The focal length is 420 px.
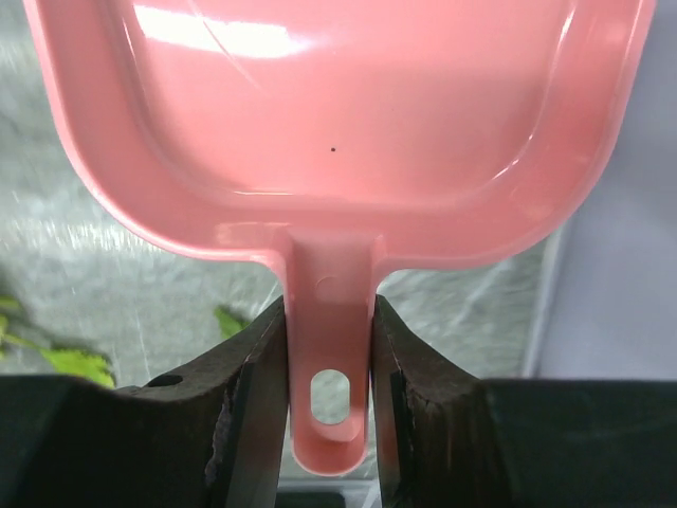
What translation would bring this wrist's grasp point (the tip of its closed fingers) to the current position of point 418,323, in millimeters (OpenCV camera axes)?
(64, 40, 189)

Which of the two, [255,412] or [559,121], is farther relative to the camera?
[559,121]

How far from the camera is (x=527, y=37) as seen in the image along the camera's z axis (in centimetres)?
12.0

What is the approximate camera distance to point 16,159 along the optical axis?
0.274 m

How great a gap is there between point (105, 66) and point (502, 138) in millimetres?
120

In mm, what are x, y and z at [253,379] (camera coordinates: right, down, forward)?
(-17, 23, 76)

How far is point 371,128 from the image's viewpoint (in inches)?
5.17

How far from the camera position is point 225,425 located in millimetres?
62

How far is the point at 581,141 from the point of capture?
11.5 centimetres

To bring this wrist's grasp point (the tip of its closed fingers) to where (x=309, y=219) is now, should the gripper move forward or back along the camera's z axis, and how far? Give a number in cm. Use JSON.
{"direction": "back", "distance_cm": 2.0}

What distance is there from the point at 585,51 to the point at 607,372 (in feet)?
0.937

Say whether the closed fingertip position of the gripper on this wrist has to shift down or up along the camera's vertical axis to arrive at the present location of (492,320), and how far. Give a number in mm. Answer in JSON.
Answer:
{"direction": "down", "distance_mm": 38}

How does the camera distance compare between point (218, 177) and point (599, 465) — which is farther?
point (218, 177)

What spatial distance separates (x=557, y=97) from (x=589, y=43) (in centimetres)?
1.6

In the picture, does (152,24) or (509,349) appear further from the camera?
(509,349)

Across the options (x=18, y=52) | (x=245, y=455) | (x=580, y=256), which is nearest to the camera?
(x=245, y=455)

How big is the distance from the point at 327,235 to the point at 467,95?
61 mm

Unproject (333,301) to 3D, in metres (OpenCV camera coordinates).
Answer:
(-0.004, 0.015, 0.125)

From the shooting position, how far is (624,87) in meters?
0.105

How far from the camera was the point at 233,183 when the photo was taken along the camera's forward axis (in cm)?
13.8

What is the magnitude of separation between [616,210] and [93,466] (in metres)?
0.355

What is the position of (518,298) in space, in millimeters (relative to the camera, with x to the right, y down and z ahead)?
(141, 39, 339)

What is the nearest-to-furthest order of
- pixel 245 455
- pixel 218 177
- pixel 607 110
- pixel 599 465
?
1. pixel 599 465
2. pixel 245 455
3. pixel 607 110
4. pixel 218 177

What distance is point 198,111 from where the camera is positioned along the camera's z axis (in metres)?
0.129

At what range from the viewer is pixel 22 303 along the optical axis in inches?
12.03

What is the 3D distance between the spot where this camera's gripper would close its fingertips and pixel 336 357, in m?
0.024

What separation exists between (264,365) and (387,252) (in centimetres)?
4.8
